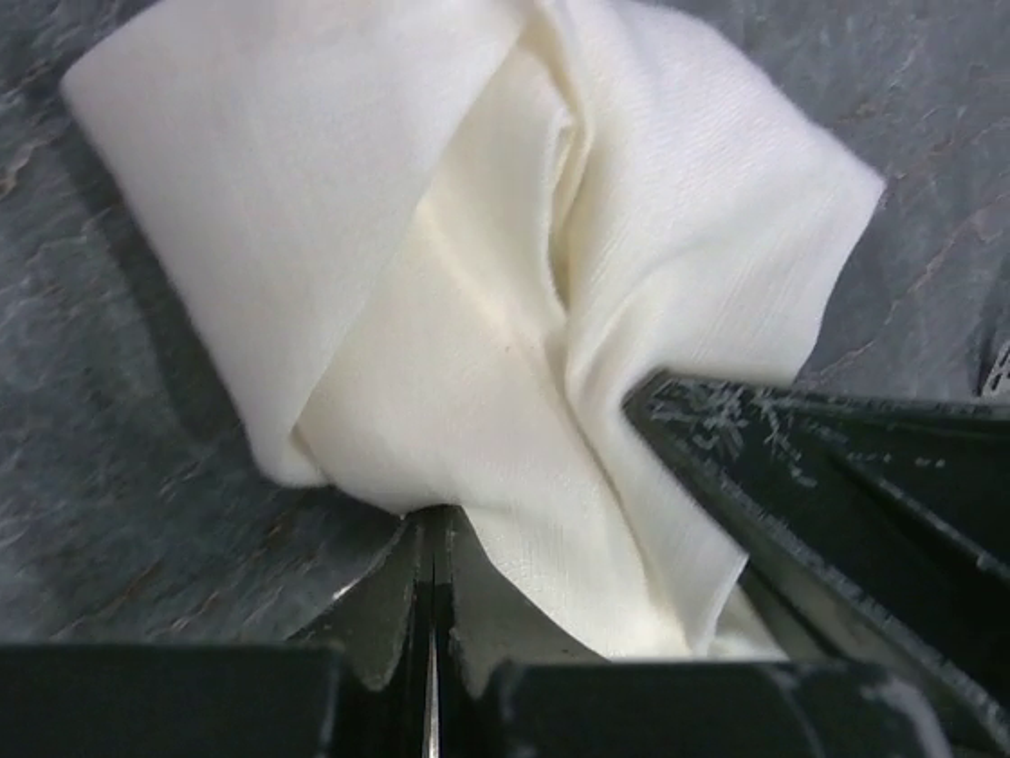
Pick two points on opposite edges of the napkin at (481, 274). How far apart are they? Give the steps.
Physical size: about 12.9 cm
Endpoints: (79, 124), (760, 378)
Size in pixels = sqrt((760 - 79)^2 + (378 - 124)^2) = 727 px
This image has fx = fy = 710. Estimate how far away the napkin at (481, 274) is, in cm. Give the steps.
Depth = focal length * physical size / size in pixels = 710 * 12.9 / 727 = 12.6 cm
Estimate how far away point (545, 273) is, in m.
0.128
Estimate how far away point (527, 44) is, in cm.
11.4
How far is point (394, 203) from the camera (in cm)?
11.7
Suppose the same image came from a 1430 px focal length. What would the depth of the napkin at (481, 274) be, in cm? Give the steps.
Depth = focal length * physical size / size in pixels = 1430 * 12.9 / 727 = 25.4 cm
